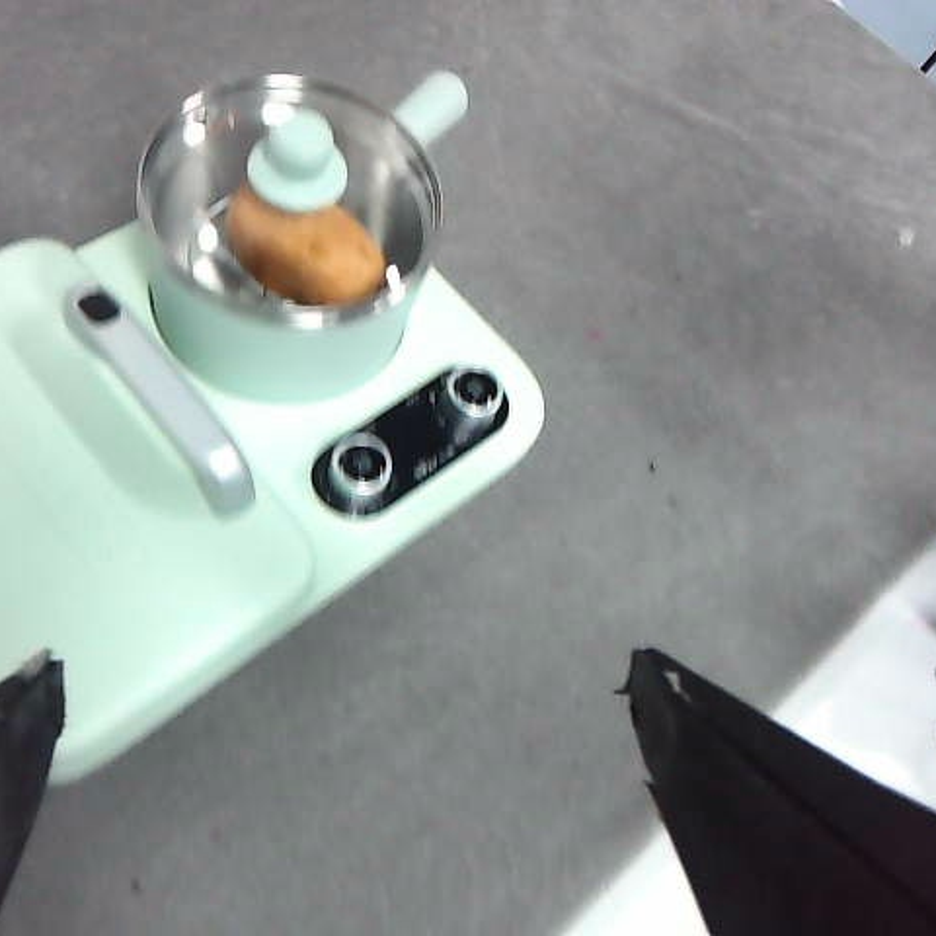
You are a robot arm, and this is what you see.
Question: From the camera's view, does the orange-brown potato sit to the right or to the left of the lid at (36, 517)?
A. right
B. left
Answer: A

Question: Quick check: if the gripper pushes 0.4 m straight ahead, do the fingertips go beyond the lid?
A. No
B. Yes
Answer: B

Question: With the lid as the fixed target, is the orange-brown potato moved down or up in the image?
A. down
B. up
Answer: A

